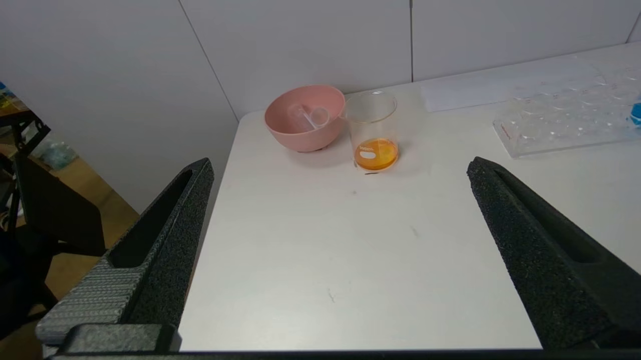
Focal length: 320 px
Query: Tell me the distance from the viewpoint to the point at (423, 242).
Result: 16.9 in
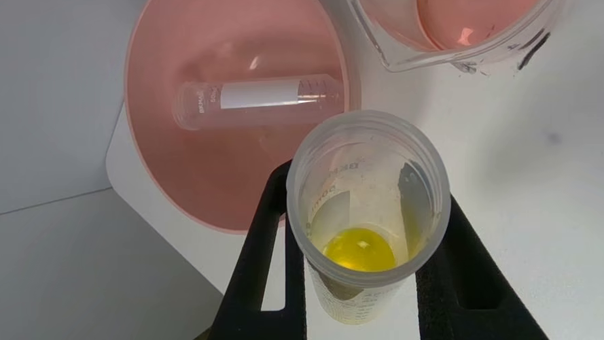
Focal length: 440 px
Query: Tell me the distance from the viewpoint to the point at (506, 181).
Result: 9.8 in
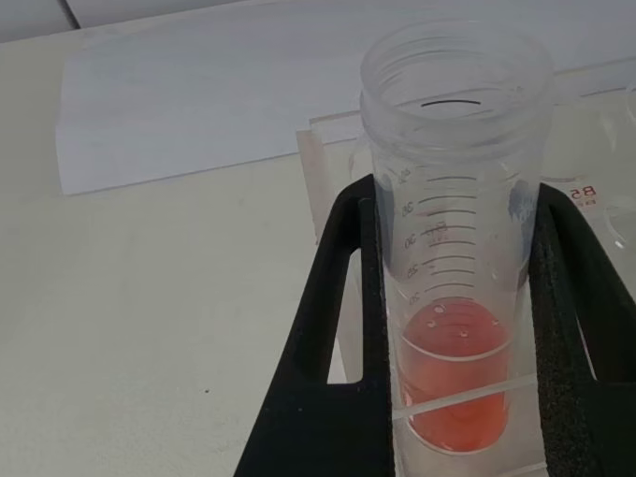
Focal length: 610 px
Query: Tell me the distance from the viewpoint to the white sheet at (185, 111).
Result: 10.6 in
